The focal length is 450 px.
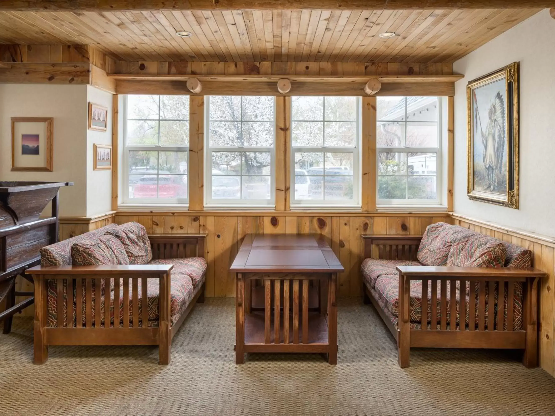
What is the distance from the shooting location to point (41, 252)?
2.98m

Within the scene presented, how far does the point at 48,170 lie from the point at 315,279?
8.22ft

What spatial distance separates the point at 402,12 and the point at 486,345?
2.30 m

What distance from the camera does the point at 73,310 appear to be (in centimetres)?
298

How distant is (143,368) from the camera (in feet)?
9.49

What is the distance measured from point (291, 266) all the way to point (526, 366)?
1661mm

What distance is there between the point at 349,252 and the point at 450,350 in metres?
1.56

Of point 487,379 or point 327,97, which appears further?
point 327,97

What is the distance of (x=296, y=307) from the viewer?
299 cm

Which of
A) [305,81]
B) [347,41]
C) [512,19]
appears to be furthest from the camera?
[305,81]

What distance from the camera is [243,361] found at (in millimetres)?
2952

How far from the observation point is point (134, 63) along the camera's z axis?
447 cm

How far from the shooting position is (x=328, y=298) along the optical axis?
2990 millimetres

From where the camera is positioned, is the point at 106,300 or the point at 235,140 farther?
the point at 235,140

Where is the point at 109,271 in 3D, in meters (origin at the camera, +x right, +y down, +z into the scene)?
(-1.08, 0.41, 2.89)

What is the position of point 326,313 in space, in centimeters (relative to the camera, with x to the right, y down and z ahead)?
(40, 87, 368)

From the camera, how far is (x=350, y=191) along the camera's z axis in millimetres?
4687

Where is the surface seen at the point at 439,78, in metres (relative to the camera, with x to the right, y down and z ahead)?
(1.58, -1.27, 4.36)

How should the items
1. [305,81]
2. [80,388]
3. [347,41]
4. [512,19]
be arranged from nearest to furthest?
1. [80,388]
2. [512,19]
3. [347,41]
4. [305,81]

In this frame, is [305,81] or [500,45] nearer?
[500,45]

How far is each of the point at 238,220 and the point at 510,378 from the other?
274cm

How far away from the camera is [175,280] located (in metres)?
3.46

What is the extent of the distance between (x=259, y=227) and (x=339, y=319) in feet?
4.10
